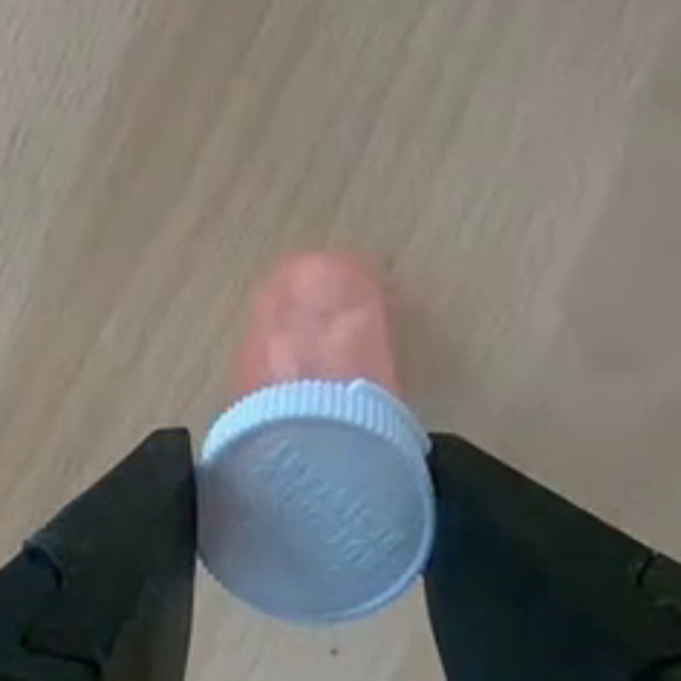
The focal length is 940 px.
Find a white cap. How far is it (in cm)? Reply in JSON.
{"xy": [318, 497], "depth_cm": 9.4}
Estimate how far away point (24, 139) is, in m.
0.163
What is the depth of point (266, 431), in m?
0.093
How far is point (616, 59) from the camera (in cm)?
14.8
